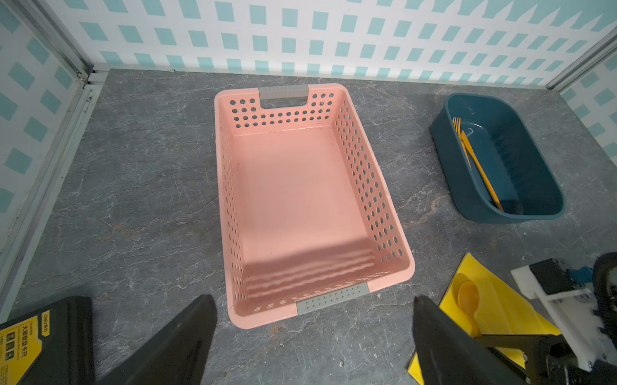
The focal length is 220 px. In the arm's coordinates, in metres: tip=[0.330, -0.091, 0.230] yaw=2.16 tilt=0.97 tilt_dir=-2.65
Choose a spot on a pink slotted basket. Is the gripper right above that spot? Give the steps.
Pink slotted basket: at (316, 247)
Spot straight below the gripper: (292, 310)
Gap right in the image ≈ 0.038 m
Gap up in the image ≈ 0.078 m
Image right, in the arm's axes = (cos(yaw), sin(yaw)) = (cos(2.16), sin(2.16)) = (-0.556, 0.831)
Image up, in the arm's axes = (-sin(yaw), cos(yaw)) = (-0.831, -0.556)
Move = gap right × image right + gap up × image up = 0.038 × (-0.556, 0.831) + 0.078 × (-0.831, -0.556) = (-0.086, -0.012) m
Target = tip + move = (0.330, -0.091) + (-0.086, -0.012) = (0.244, -0.103) m
Length of the move = √((-0.086)² + (-0.012)²) = 0.087 m
Lined up (within 0.02 m)? 0.087 ≥ 0.02, so no
